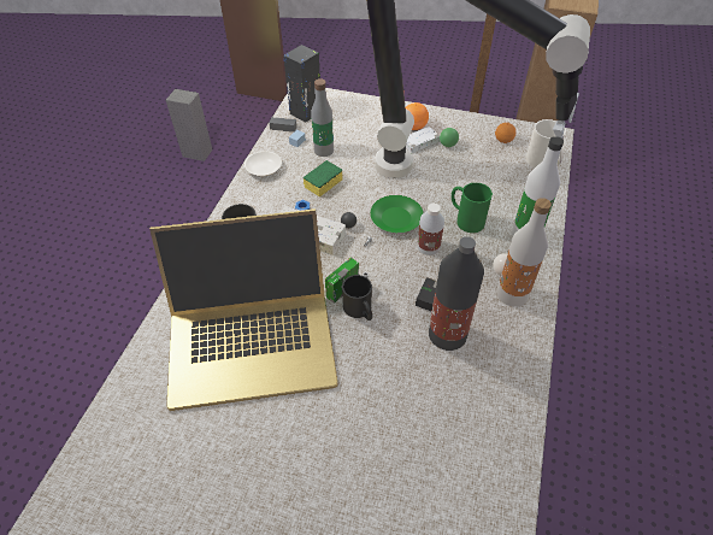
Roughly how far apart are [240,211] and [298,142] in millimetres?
352

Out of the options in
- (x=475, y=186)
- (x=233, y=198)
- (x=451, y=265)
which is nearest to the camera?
(x=451, y=265)

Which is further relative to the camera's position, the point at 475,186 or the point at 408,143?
the point at 408,143

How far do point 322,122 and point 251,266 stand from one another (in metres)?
0.532

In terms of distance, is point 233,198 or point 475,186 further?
point 233,198

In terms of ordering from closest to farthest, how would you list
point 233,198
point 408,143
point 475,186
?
point 475,186
point 233,198
point 408,143

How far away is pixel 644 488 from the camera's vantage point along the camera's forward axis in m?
2.024

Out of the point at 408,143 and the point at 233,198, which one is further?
the point at 408,143

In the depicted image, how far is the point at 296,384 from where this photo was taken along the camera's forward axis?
1.232m

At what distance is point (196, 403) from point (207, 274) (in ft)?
0.944

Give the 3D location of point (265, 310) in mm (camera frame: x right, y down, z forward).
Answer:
(-213, 100, 1357)

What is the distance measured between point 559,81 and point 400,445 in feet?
2.829

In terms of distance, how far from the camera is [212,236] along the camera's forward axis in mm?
1274

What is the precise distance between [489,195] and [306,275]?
515mm

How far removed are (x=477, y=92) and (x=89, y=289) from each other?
1.977m

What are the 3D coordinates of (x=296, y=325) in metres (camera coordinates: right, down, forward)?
(-0.136, 0.133, 1.327)

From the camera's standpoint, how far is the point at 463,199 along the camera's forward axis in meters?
1.471

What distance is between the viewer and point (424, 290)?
137.0 centimetres

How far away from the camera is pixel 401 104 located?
1.516 m

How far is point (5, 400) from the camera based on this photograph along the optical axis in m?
2.241

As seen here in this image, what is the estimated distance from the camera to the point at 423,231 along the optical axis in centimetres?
142.8

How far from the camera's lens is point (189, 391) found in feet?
4.013

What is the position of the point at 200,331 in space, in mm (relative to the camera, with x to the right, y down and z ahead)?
(-354, 146, 1317)
